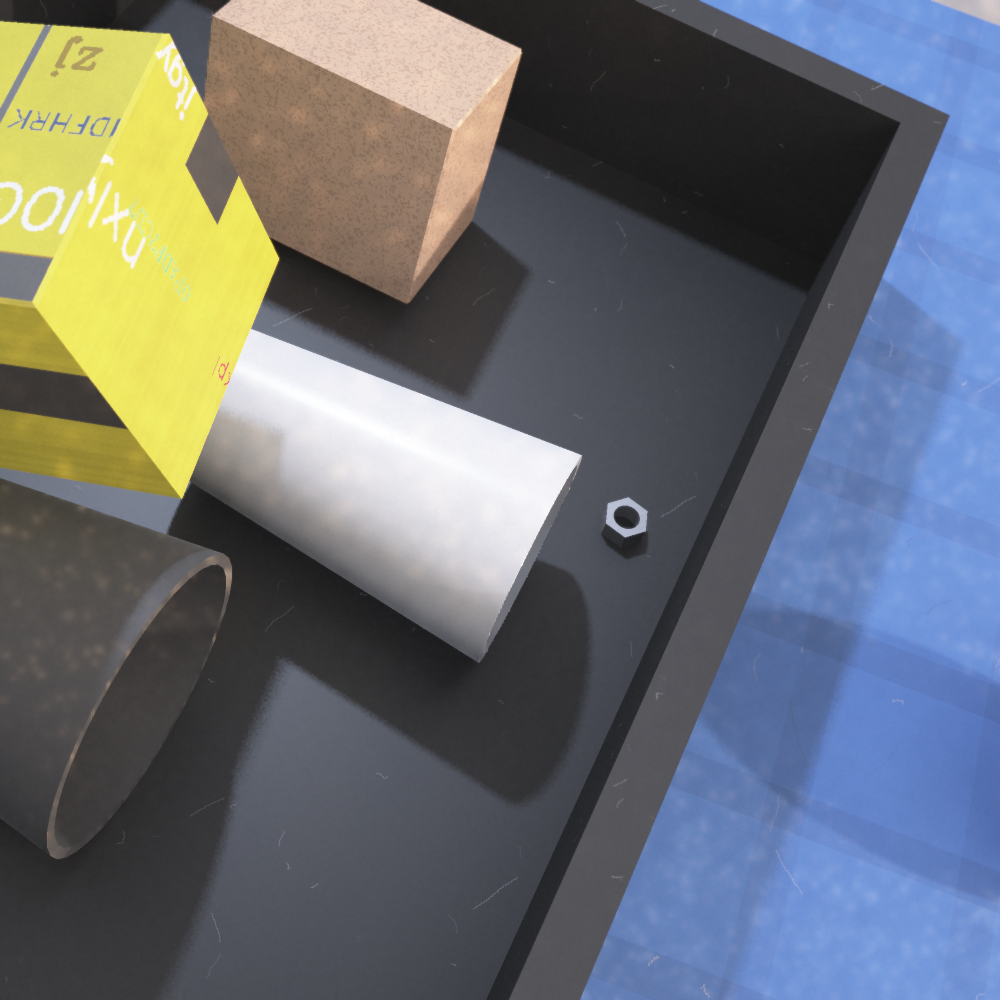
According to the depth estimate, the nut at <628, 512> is 45.8 cm from the camera.
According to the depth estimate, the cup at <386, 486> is 38.4 cm from the camera.
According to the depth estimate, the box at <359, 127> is 43.8 cm from the camera.
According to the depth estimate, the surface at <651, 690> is 35.0 cm from the camera.
